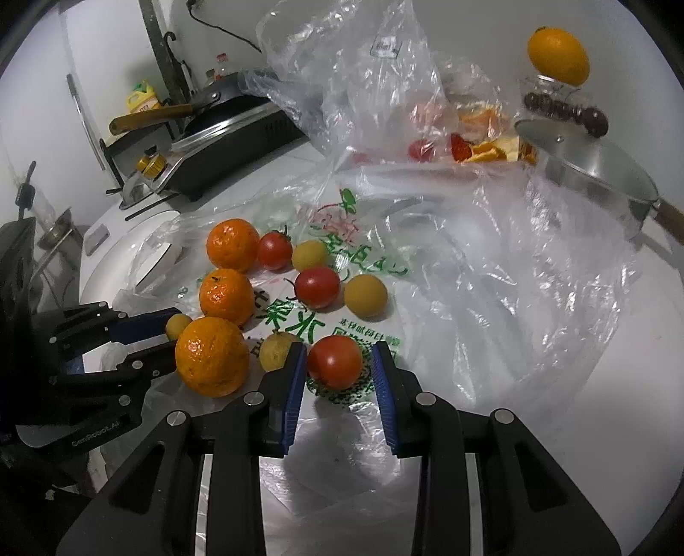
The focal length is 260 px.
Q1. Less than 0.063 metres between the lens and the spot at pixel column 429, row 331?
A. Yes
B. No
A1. B

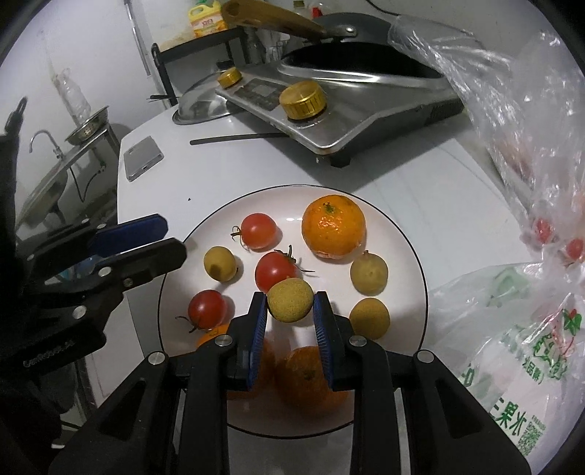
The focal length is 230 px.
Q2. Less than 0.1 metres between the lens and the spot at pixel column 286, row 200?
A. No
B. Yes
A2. A

